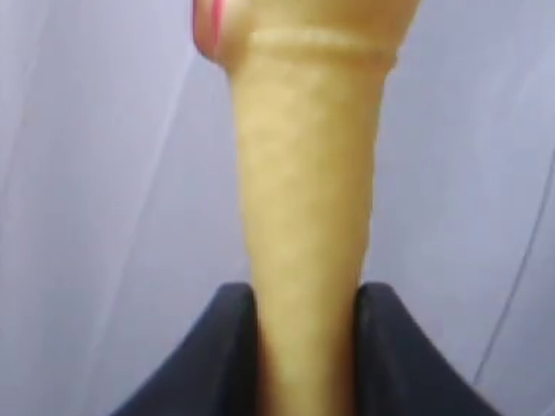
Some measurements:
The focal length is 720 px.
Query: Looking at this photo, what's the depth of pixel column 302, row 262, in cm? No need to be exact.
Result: Its depth is about 10 centimeters.
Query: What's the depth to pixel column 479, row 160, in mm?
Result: Close to 542 millimeters.
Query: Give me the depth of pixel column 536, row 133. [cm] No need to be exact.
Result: The camera is 54 centimeters from pixel column 536, row 133.
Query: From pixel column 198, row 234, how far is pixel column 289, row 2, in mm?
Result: ~458 millimeters
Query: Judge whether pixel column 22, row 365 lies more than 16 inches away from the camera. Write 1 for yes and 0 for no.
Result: 1
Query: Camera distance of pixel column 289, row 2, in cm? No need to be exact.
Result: Roughly 10 centimeters from the viewpoint.
